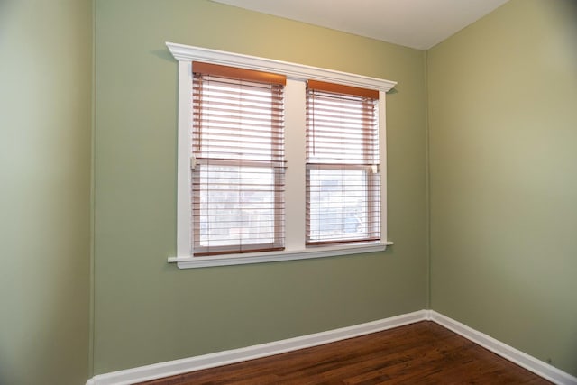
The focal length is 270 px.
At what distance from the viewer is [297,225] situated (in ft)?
7.16

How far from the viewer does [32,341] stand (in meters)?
1.12

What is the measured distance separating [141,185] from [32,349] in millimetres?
999

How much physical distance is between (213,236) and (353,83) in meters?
1.76

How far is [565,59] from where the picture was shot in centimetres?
173

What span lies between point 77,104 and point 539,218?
9.99 feet

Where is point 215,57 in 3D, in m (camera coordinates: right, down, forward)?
(-0.53, -0.98, 1.94)

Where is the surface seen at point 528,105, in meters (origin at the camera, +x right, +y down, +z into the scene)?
(1.72, -0.62, 1.92)

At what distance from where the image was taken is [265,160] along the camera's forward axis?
6.91ft

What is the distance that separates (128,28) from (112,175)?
0.99 meters

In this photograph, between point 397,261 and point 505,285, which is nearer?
point 505,285

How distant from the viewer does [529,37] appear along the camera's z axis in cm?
191

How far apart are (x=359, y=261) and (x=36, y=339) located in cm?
214

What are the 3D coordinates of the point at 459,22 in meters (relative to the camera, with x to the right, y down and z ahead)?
(1.46, -1.45, 2.29)

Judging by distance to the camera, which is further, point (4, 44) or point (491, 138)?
point (491, 138)

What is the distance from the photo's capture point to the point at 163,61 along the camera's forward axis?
187 cm

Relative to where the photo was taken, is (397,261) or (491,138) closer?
(491,138)

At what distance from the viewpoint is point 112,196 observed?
1.77m

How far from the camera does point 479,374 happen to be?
6.07 ft

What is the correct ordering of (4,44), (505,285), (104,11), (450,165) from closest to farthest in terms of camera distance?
1. (4,44)
2. (104,11)
3. (505,285)
4. (450,165)

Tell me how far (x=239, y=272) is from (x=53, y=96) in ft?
4.94

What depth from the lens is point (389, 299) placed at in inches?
99.4

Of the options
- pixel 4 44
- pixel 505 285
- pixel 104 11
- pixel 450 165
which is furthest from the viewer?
pixel 450 165
